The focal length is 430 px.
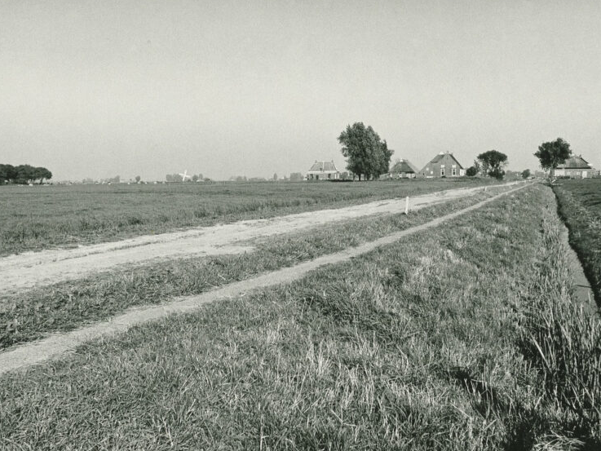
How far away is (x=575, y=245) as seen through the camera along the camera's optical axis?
54.6 ft

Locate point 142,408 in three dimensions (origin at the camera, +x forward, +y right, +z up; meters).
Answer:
(3.79, -1.41, -1.64)

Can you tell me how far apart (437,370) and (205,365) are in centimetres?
268

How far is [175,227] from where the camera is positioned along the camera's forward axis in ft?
67.6

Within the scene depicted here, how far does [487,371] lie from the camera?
4.84 meters

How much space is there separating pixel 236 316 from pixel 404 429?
3.62m

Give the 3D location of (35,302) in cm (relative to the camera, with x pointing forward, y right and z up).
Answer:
(741, -460, -135)

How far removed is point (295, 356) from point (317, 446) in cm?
176

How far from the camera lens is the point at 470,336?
6183 mm

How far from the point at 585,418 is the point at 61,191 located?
3288 inches

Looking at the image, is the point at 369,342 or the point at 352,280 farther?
the point at 352,280

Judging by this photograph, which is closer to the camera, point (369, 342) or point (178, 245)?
point (369, 342)

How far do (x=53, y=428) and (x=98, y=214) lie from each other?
2438 centimetres

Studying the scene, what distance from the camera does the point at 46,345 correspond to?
227 inches

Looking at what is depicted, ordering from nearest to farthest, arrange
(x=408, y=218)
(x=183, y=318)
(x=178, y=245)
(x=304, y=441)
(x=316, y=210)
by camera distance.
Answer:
(x=304, y=441) < (x=183, y=318) < (x=178, y=245) < (x=408, y=218) < (x=316, y=210)

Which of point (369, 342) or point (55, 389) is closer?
point (55, 389)

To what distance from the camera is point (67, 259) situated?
490 inches

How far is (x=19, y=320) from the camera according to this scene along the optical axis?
647 centimetres

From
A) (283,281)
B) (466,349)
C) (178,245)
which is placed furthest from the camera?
(178,245)

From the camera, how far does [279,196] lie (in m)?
46.9

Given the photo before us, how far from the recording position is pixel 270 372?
181 inches

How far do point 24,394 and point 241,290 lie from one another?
4.99m

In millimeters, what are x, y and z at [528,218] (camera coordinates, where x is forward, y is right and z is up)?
(24393, 13046, 355)
